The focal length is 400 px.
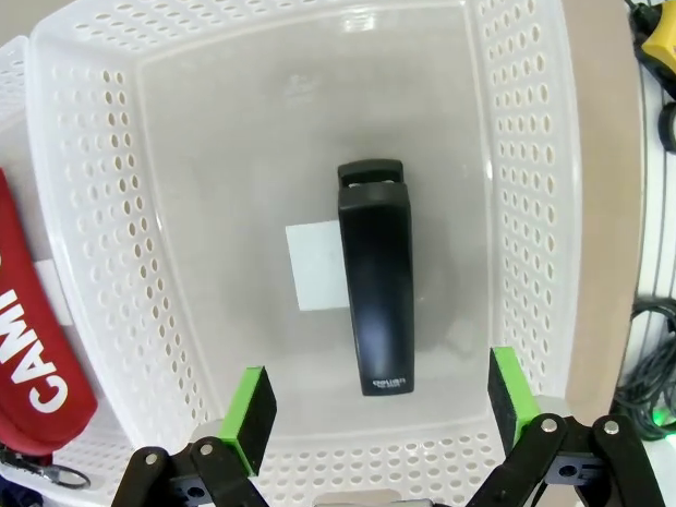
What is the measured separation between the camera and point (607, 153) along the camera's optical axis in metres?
0.188

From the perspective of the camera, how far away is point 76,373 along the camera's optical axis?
9.52 inches

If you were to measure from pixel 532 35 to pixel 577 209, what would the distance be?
0.070 m

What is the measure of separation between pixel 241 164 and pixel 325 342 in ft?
0.370

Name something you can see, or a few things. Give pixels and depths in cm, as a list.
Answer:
- black stapler (376, 276): 16.5 cm
- small white label (314, 266): 21.7 cm

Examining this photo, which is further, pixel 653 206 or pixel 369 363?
pixel 653 206

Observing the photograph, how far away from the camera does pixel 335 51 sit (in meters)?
0.182

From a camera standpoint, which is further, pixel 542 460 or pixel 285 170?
pixel 285 170

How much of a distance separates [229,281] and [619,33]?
27.9 cm

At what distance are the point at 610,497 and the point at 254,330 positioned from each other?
7.99 inches

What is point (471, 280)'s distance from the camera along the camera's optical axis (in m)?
0.214

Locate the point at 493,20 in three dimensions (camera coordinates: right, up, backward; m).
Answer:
(0.071, 0.107, -0.150)

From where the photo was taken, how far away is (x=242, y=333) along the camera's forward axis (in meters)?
0.232

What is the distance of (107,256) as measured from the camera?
17.2 centimetres

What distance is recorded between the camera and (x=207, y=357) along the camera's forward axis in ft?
0.784

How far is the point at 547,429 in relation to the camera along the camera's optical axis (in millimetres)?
83

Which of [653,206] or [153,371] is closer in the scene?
[153,371]

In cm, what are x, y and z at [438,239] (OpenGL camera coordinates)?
(5.4, 0.8, -20.8)
